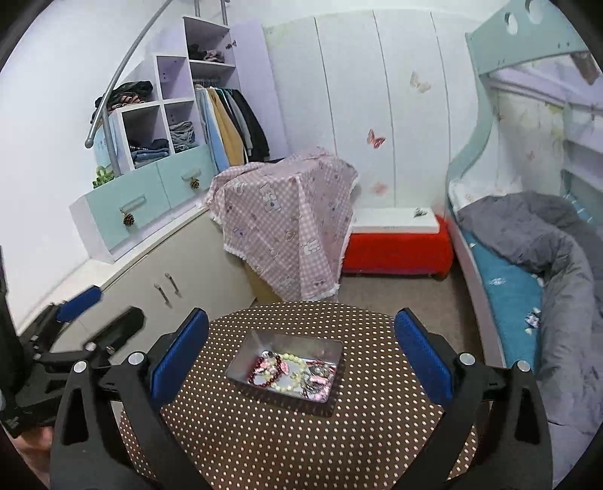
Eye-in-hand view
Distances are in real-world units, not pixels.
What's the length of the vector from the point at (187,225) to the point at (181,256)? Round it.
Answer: 14 cm
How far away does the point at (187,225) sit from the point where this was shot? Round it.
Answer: 94 cm
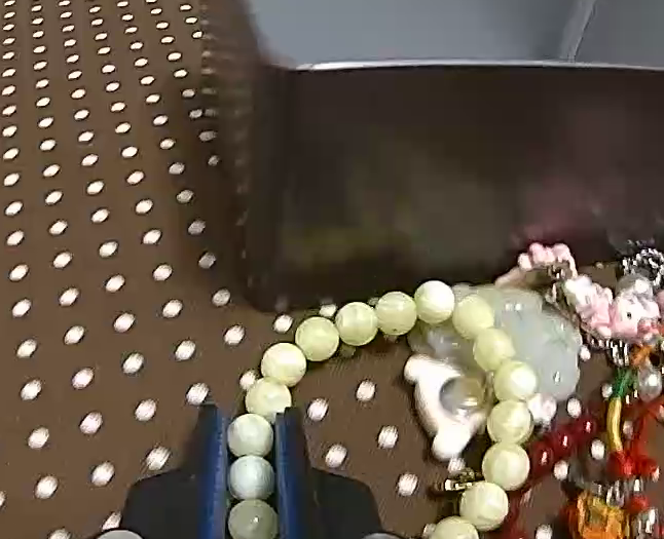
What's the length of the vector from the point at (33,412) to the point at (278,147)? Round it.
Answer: 8 cm
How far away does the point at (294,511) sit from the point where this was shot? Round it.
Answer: 9 cm
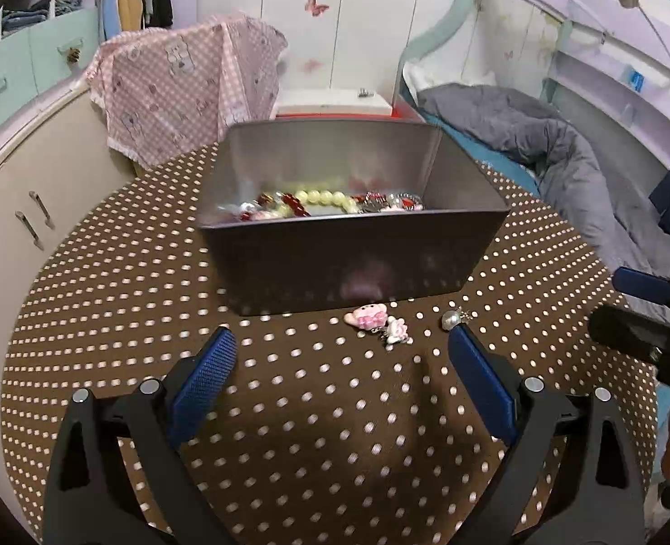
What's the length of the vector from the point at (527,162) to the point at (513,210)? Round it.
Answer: 95 cm
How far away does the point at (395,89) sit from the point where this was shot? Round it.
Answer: 134 cm
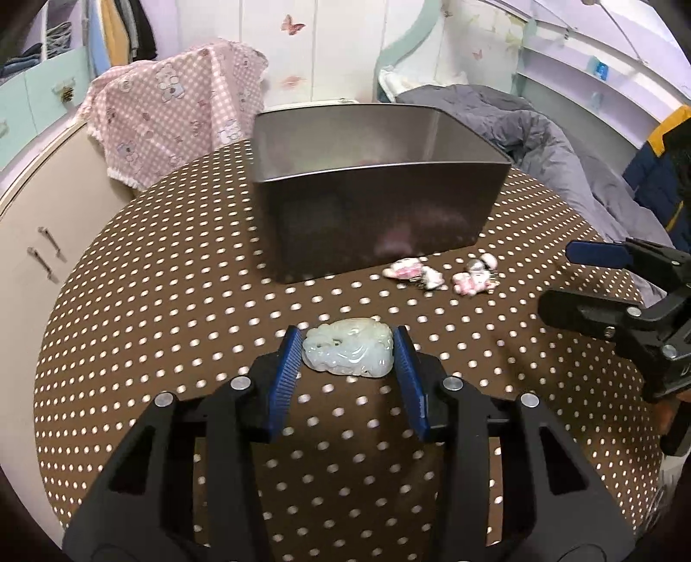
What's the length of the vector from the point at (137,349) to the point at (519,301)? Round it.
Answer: 24 cm
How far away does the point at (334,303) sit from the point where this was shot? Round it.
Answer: 14 cm
